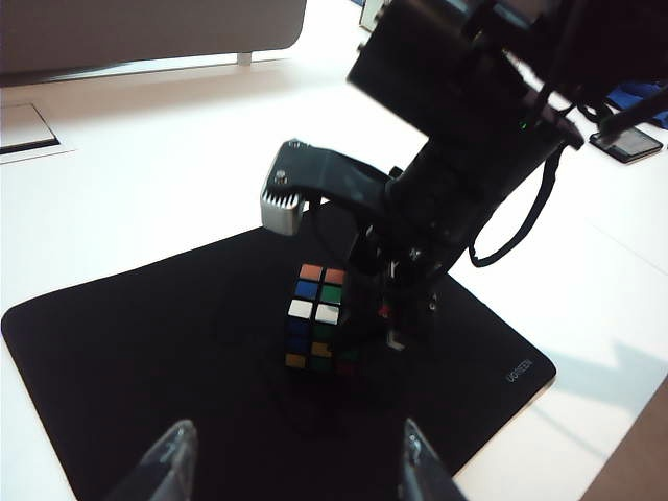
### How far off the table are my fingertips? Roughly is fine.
I'd estimate 233 millimeters.

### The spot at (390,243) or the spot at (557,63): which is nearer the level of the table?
It's the spot at (390,243).

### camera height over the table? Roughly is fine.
It's 325 millimeters up.

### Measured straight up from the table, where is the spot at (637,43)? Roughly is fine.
Its height is 281 millimeters.

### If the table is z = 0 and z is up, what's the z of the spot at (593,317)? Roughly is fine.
It's 0 millimeters up.

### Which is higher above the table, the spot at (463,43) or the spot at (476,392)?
It's the spot at (463,43).

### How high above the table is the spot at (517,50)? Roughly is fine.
Its height is 262 millimeters.

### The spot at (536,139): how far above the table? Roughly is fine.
It's 229 millimeters up.

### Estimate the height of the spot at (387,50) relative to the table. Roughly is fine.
Its height is 247 millimeters.

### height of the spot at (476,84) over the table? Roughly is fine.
It's 244 millimeters up.

